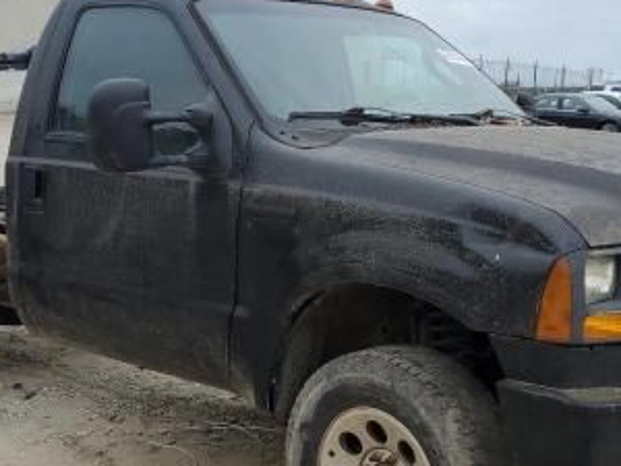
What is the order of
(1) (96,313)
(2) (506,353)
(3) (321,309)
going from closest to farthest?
1. (2) (506,353)
2. (3) (321,309)
3. (1) (96,313)

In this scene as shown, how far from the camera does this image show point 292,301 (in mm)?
3713

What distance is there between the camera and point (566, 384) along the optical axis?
306cm

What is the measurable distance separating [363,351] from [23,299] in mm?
1949

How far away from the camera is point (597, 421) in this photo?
2974 millimetres

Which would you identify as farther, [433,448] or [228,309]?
[228,309]

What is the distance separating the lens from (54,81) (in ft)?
15.7

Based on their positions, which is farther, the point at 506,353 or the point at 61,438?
the point at 61,438

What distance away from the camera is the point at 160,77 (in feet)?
14.2

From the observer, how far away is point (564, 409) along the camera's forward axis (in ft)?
9.84

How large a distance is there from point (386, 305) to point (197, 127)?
910 mm

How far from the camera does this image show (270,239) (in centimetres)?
377

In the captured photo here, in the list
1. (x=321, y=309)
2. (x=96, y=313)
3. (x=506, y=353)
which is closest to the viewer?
(x=506, y=353)

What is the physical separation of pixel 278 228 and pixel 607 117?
2909cm

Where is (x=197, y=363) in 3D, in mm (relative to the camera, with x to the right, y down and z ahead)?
(-416, 482, 4123)

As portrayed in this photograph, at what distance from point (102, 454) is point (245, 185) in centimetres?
176

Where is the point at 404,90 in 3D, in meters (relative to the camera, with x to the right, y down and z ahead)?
(0.38, -0.58, 4.49)

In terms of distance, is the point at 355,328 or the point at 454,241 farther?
the point at 355,328

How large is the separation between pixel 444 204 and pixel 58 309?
6.79ft

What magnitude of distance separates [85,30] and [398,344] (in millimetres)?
2036

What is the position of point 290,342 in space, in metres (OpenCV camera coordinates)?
(-0.07, 0.38, 3.82)

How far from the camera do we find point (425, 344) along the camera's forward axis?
370 centimetres

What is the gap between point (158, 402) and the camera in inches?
225
